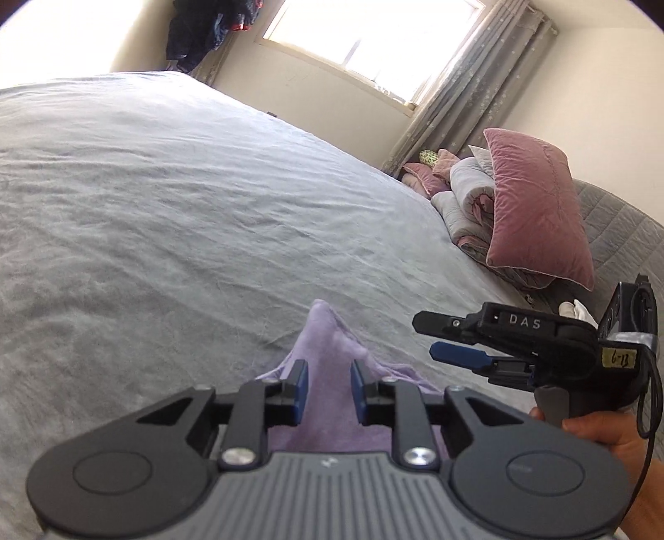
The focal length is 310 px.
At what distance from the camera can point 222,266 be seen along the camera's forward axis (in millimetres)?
302

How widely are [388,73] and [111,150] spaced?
2.48 meters

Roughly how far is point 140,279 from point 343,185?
0.69 metres

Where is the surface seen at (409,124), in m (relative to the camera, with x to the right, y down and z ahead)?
(0.635, -1.341, 2.174)

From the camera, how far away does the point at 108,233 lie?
23.9 centimetres

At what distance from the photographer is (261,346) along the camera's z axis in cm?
25.0

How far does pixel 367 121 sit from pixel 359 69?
1.599ft

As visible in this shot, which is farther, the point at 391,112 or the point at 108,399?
the point at 391,112

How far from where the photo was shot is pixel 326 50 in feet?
6.37

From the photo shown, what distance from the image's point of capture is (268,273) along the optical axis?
0.33 meters

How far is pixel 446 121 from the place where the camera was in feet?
6.68

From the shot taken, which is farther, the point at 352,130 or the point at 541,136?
the point at 352,130

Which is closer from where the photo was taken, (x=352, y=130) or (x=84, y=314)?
(x=84, y=314)

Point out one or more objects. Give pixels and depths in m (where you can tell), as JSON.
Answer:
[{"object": "dusty pink velvet pillow", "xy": [535, 207], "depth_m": 0.807}, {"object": "sunlit window", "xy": [373, 37]}, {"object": "soft lilac cloth garment", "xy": [327, 374]}, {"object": "wrinkled pale grey bedsheet", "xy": [165, 207], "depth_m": 0.326}]

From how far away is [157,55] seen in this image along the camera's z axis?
1398mm

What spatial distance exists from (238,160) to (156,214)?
0.32 meters

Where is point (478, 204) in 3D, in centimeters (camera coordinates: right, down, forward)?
(53.5, -31.5, 99.7)

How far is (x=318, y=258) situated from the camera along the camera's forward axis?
420 mm
